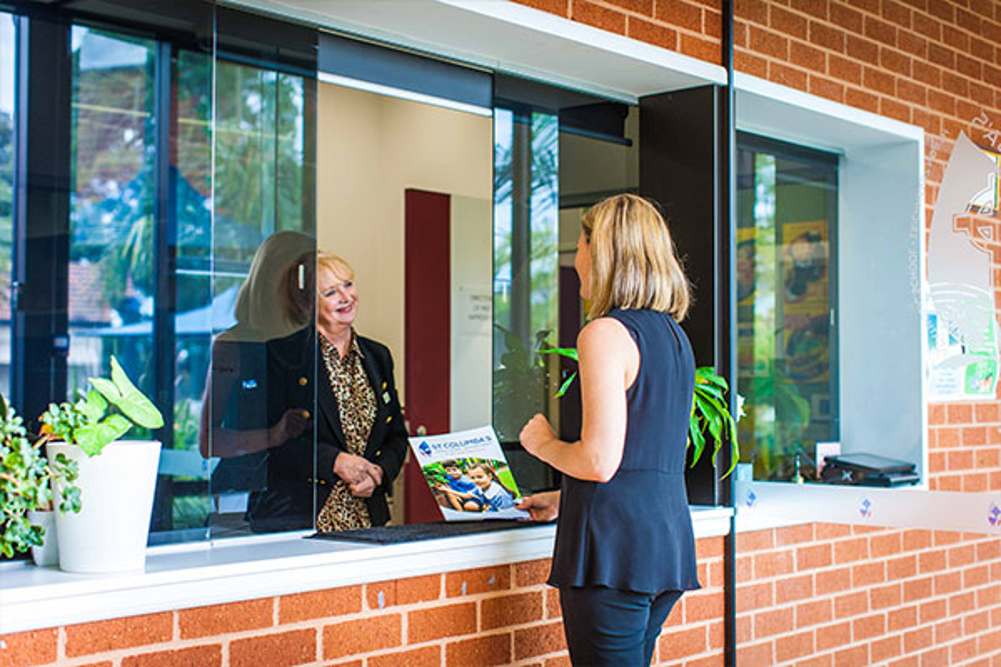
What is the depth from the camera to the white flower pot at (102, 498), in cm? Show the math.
Edge pixels: (116, 440), (115, 574)
Real size across the line of sight ~ 25.2 cm
Apparent size = sqrt((116 - 115)**2 + (574 - 440)**2) = 134 px
Focal length ~ 1150 px
Distance = focal length * real size / apparent size = 1150 * 25.2 / 134 = 216.3 cm
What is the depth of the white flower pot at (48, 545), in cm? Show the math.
Edge pixels: (41, 510), (45, 567)
Real size across the line of sight ~ 11.4 cm
Apparent size = sqrt((45 - 41)**2 + (567 - 510)**2) = 57 px
Distance = focal length * real size / apparent size = 1150 * 11.4 / 57 = 230.0 cm
